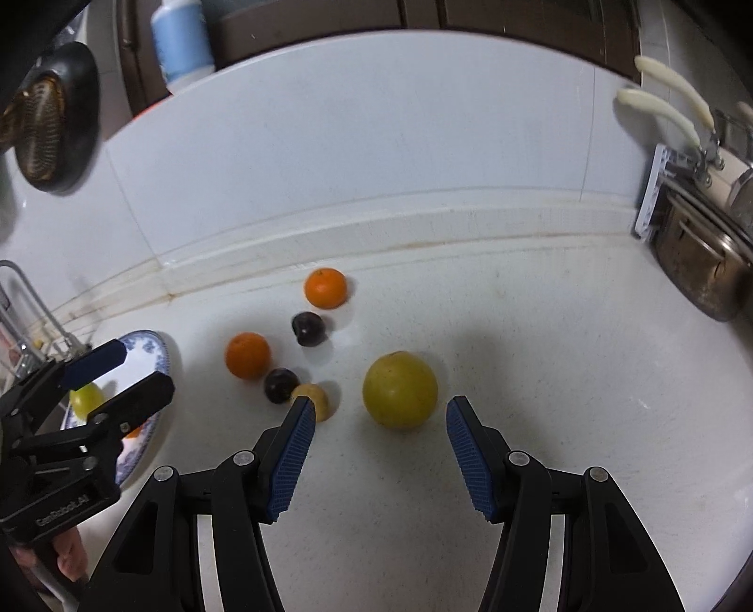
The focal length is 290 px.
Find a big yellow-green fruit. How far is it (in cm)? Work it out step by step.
Position in the image: (398, 383)
Opposite edges: (400, 351), (400, 429)
Span in the image = 429 - 351 = 78 px
Actual span ~ 4.8 cm
Distance = focal length * actual span / span in the image = 290 * 4.8 / 78 = 17.8 cm
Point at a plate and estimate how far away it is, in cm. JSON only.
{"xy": [147, 356], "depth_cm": 25.2}
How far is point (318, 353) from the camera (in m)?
0.242
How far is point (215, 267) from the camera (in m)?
0.318
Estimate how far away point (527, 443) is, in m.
0.167
